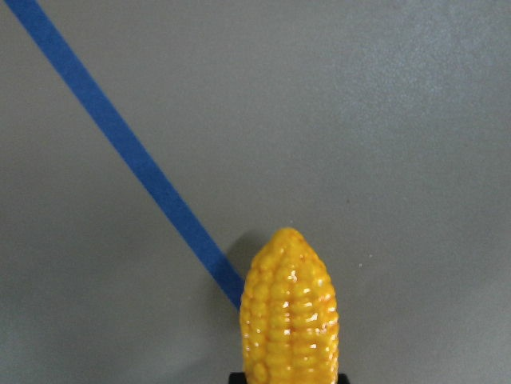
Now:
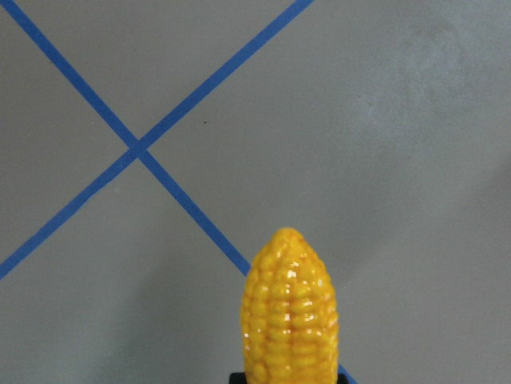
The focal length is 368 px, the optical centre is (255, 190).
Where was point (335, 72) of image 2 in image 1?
out of view
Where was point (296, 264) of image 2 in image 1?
moved
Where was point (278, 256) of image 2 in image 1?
moved
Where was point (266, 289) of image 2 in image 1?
moved
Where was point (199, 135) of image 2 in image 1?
out of view
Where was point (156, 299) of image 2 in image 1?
out of view
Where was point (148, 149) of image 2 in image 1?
out of view
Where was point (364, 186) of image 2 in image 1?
[431, 58]
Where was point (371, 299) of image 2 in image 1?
[409, 280]
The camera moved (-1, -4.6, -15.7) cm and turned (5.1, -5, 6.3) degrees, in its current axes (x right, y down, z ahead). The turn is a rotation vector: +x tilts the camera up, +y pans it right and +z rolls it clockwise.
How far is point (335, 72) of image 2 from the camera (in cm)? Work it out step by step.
In image 1: out of view, so can't triangulate
Depth ≈ 30.5 cm
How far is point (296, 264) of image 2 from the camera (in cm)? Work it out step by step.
In image 1: it moved, so can't triangulate
Depth ≈ 15.2 cm
